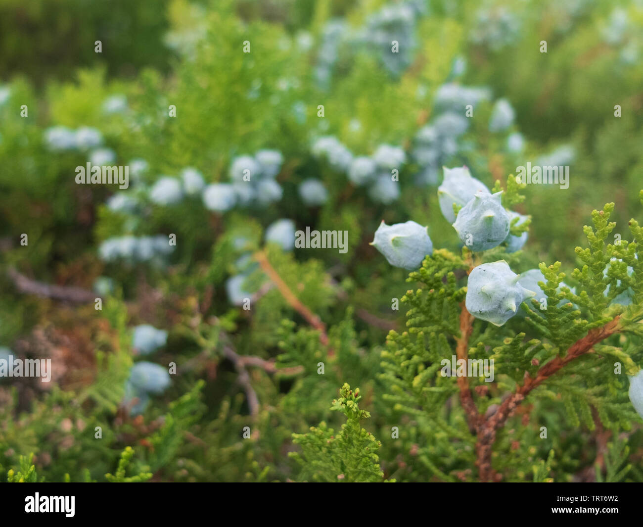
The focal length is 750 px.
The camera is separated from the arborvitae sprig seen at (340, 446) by 21.5 centimetres.
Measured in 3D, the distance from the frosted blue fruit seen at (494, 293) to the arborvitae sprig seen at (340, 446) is 6.3 centimetres.
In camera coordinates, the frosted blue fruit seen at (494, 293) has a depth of 19.3 centimetres.
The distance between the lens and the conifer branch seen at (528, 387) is 21.7 centimetres.
